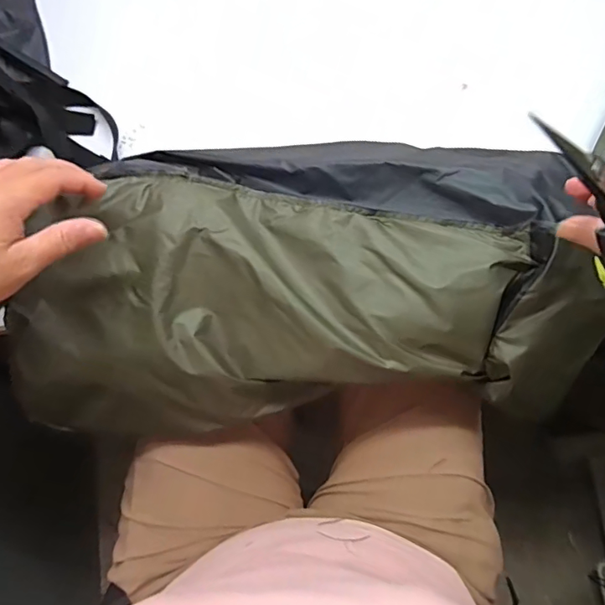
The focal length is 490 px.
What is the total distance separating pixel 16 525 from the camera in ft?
2.249

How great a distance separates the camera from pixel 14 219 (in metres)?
0.323

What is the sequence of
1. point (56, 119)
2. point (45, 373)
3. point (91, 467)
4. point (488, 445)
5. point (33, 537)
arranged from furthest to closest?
point (488, 445), point (91, 467), point (33, 537), point (56, 119), point (45, 373)

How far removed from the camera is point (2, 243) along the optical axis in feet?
1.050

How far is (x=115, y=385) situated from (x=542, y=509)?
108.2 cm

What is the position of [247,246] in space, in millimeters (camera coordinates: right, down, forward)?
(-44, -45, 404)

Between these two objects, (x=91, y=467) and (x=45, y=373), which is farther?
(x=91, y=467)

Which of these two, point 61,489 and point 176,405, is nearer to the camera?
point 176,405

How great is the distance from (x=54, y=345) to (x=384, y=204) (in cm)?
30.0

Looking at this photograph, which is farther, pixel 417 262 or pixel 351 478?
pixel 351 478

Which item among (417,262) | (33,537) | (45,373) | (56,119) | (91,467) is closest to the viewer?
(417,262)

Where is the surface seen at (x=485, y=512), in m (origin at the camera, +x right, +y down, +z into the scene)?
(0.190, 0.217, 0.497)

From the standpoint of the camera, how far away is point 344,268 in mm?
399

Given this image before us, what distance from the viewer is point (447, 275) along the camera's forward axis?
0.382 m

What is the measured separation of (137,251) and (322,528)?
0.297 metres

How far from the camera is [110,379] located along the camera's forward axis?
0.424m

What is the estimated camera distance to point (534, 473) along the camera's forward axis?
44.15 inches

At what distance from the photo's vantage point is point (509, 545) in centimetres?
113.0

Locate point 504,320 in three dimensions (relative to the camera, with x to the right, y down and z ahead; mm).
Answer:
(163, 15, 385)

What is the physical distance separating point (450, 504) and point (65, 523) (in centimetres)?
57.0

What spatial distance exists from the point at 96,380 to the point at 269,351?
14.8cm

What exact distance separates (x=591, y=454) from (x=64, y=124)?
116.4 centimetres

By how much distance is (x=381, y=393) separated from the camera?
1.718 feet
